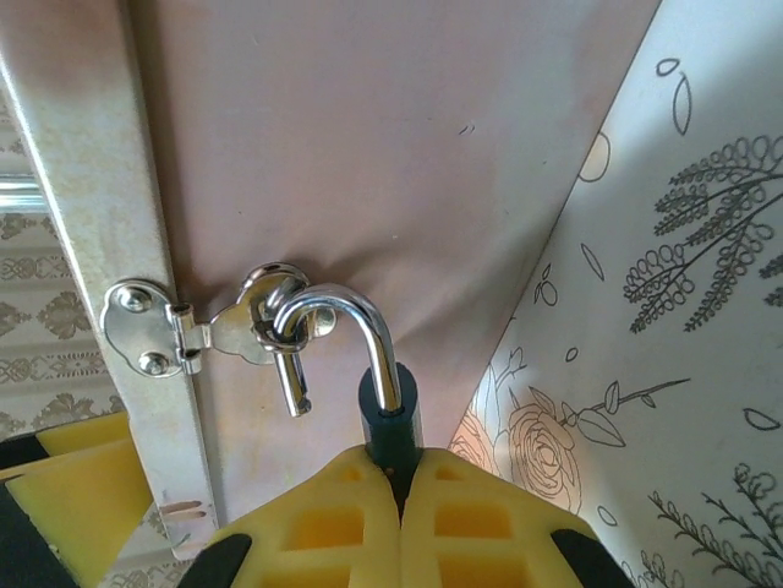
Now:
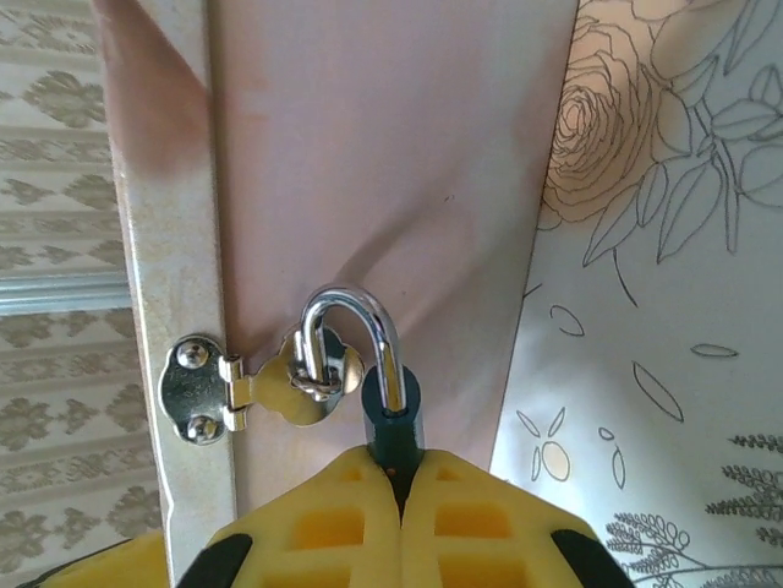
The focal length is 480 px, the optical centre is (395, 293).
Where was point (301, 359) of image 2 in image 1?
moved
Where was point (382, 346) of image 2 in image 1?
moved
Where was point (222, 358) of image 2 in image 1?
moved
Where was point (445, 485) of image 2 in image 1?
on the gripper
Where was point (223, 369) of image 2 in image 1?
moved
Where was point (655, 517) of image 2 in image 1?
[733, 144]
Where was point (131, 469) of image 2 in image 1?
hidden
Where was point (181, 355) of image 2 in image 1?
moved
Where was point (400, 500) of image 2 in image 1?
on the gripper
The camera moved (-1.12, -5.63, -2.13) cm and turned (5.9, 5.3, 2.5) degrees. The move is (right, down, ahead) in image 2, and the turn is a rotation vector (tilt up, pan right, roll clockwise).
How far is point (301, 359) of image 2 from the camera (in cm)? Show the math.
Same point in image 1: it moved, so can't triangulate
Depth ≈ 9.7 cm
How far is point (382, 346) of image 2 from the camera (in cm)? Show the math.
Same point in image 1: it moved, so can't triangulate
Depth ≈ 8.7 cm
